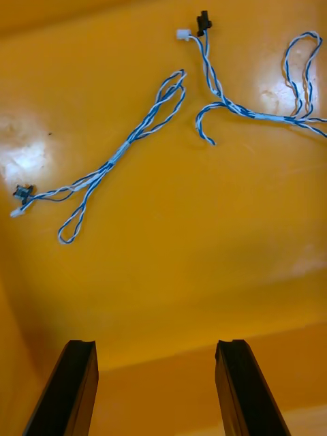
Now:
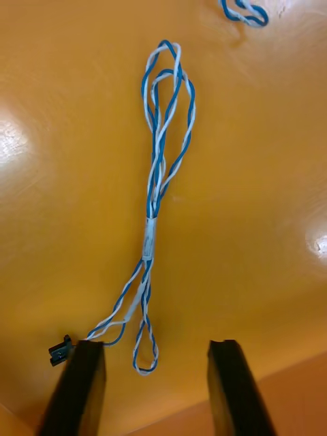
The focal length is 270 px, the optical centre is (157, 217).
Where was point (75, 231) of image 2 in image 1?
[101, 220]
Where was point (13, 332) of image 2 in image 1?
[45, 274]
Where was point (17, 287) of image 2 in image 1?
[58, 245]
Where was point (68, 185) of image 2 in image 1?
[105, 195]
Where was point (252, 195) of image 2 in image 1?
[201, 223]
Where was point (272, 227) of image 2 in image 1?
[209, 244]
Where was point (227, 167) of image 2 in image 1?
[190, 205]
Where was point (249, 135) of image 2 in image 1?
[203, 192]
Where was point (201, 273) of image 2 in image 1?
[165, 263]
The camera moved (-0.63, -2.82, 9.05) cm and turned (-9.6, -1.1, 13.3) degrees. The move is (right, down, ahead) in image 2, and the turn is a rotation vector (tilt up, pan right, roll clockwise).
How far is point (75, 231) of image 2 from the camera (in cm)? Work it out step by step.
Match in image 1: (101, 220)
Lens distortion: small
Without the rotation = (101, 220) rotated by (9.6, 1.1, -13.3) degrees = (103, 187)
Parallax in y = 187 − 231 = -44 px
Pixels from centre = 187 − 217 = -30 px
Depth = (focal length × move down − pixels from centre × move ahead) ÷ parallax = (270 × (-2.82) − (-30) × 9.05) ÷ (-44) = (-761.4 − (-271.5)) ÷ (-44) = -489.9 ÷ (-44) = 11.1 cm
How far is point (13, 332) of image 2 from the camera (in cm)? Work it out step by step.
Match in image 1: (45, 274)
Lens distortion: small
Without the rotation = (45, 274) rotated by (9.6, 1.1, -13.3) degrees = (64, 251)
Parallax in y = 251 − 332 = -81 px
Pixels from centre = 251 − 217 = 34 px
Depth = (focal length × move down − pixels from centre × move ahead) ÷ parallax = (270 × (-2.82) − 34 × 9.05) ÷ (-81) = (-761.4 − 307.7) ÷ (-81) = -1069.1 ÷ (-81) = 13.2 cm
